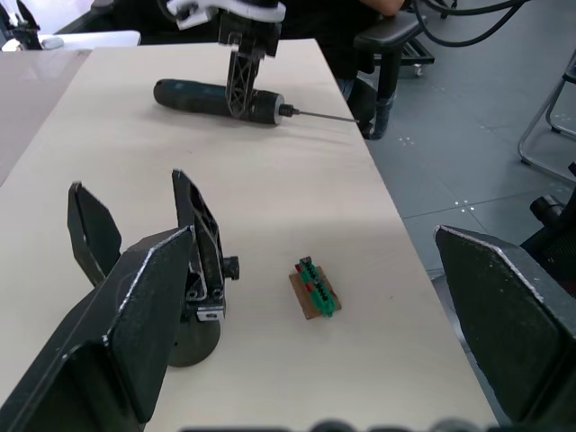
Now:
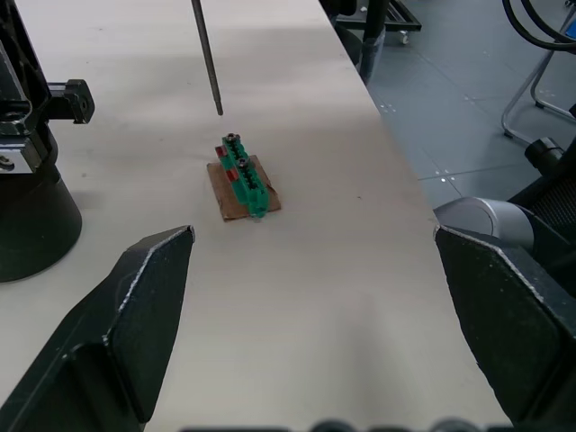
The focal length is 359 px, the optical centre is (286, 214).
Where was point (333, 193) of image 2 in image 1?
[375, 294]
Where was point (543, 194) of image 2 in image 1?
[548, 243]
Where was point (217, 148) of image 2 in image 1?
[296, 266]
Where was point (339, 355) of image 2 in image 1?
[387, 411]
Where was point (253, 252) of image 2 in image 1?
[328, 342]
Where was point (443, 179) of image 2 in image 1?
[463, 209]
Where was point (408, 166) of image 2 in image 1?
[425, 271]
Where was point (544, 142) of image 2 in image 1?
[547, 200]
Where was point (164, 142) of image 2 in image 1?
[256, 257]
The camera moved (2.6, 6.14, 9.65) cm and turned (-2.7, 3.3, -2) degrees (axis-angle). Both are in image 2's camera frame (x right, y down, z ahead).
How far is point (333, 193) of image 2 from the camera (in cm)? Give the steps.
In image 1: (375, 294)
Lens distortion: small
Corrected for the turn = (375, 294) rotated by (2.7, -3.3, 2) degrees = (350, 278)
Parallax in y = 278 - 193 = 85 px
Pixels from centre = 278 - 214 = 64 px
Depth = (focal length × move down - pixels from centre × move ahead) / parallax = (359 × 6.14 - 64 × 9.65) / 85 = (2204.26 - 617.6) / 85 = 1586.66 / 85 = 18.7 cm
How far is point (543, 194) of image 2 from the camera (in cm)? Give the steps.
In image 1: (548, 243)
Lens distortion: small
Corrected for the turn = (548, 243) rotated by (2.7, -3.3, 2) degrees = (516, 234)
Parallax in y = 234 - 194 = 40 px
Pixels from centre = 234 - 214 = 20 px
Depth = (focal length × move down - pixels from centre × move ahead) / parallax = (359 × 6.14 - 20 × 9.65) / 40 = (2204.26 - 193) / 40 = 2011.26 / 40 = 50.3 cm
